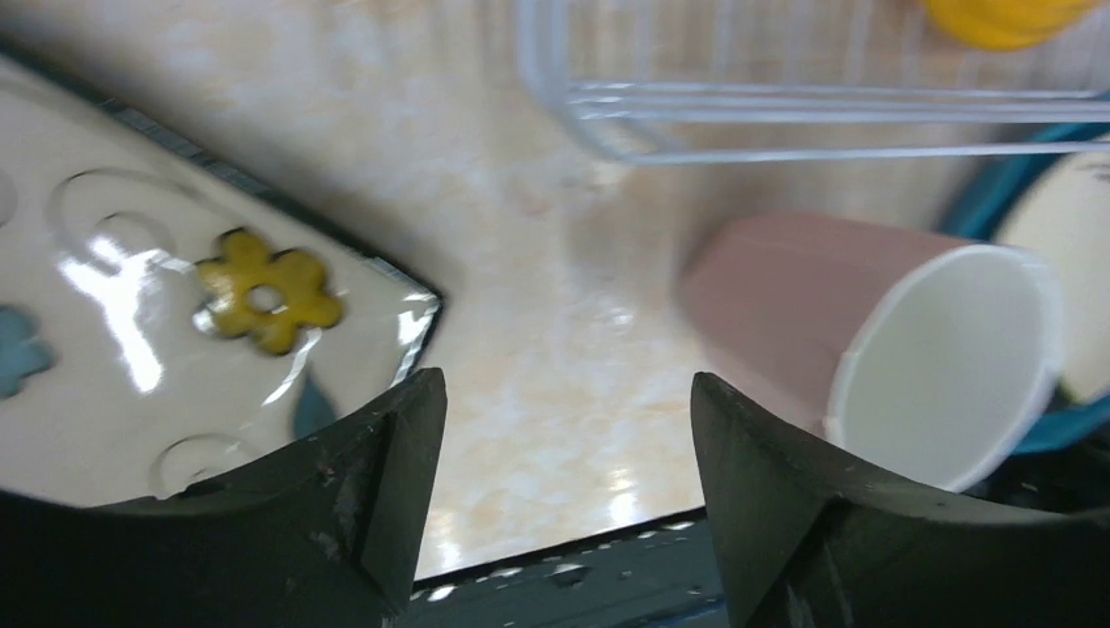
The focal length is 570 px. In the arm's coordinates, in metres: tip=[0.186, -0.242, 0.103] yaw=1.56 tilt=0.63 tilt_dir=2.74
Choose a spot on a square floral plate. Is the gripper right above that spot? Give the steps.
Square floral plate: at (206, 327)
Going straight down, the gripper lands at: (503, 298)
Gap right in the picture ~ -0.107 m
Gap up in the picture ~ 0.000 m
Picture right, in the arm's axes = (cos(yaw), sin(yaw)) = (cos(1.56), sin(1.56)) = (0.011, 1.000)
Picture up, in the arm's axes = (-sin(yaw), cos(yaw)) = (-1.000, 0.011)
Move = gap right * picture right + gap up * picture up = -0.107 * (0.011, 1.000) + 0.000 * (-1.000, 0.011) = (-0.001, -0.107) m
Target = tip + move = (0.186, -0.242) + (-0.001, -0.107) = (0.185, -0.349) m
Distance to move = sqrt((-0.001)**2 + (-0.107)**2) = 0.107 m
Lined up (within 0.02 m)? 0.107 >= 0.02, so no
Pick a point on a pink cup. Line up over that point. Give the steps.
Pink cup: at (814, 291)
Going straight down, the gripper lands at: (503, 298)
Gap right in the picture ~ 0.082 m
Gap up in the picture ~ 0.019 m
Picture right, in the arm's axes = (cos(yaw), sin(yaw)) = (cos(1.56), sin(1.56)) = (0.011, 1.000)
Picture up, in the arm's axes = (-sin(yaw), cos(yaw)) = (-1.000, 0.011)
Move = gap right * picture right + gap up * picture up = 0.082 * (0.011, 1.000) + 0.019 * (-1.000, 0.011) = (-0.018, 0.082) m
Target = tip + move = (0.186, -0.242) + (-0.018, 0.082) = (0.168, -0.160) m
Distance to move = sqrt((-0.018)**2 + 0.082**2) = 0.084 m
Lined up already (within 0.02 m)? 0.084 >= 0.02, so no
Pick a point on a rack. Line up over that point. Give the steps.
Rack: at (664, 77)
Going straight down, the gripper lands at: (503, 298)
Gap right in the picture ~ 0.067 m
Gap up in the picture ~ 0.087 m
Picture right, in the arm's axes = (cos(yaw), sin(yaw)) = (cos(1.56), sin(1.56)) = (0.011, 1.000)
Picture up, in the arm's axes = (-sin(yaw), cos(yaw)) = (-1.000, 0.011)
Move = gap right * picture right + gap up * picture up = 0.067 * (0.011, 1.000) + 0.087 * (-1.000, 0.011) = (-0.086, 0.068) m
Target = tip + move = (0.186, -0.242) + (-0.086, 0.068) = (0.100, -0.174) m
Distance to move = sqrt((-0.086)**2 + 0.068**2) = 0.110 m
Lined up already (within 0.02 m)? 0.110 >= 0.02, so no
